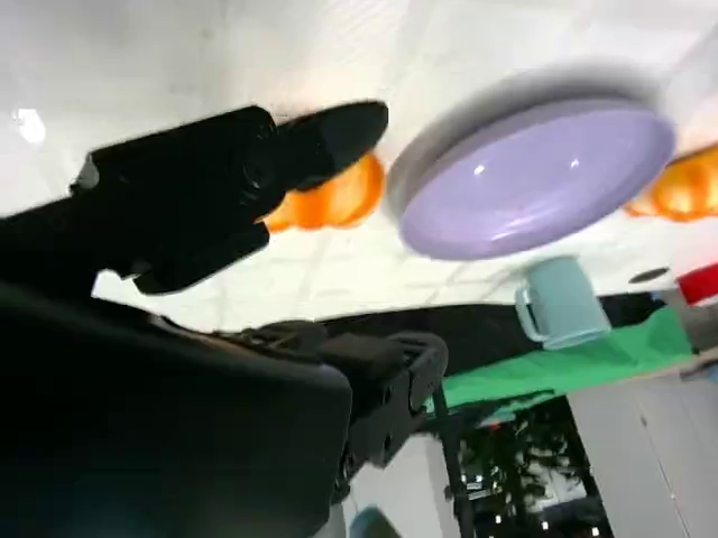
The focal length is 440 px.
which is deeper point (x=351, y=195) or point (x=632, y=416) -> Point (x=632, y=416).
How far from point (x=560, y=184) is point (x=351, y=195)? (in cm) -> 18.3 cm.
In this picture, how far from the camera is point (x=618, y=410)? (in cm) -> 219.7 cm.
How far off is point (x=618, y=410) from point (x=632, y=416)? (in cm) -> 7.2 cm.
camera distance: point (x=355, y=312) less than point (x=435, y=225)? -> No.
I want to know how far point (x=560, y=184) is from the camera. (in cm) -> 34.6 cm.
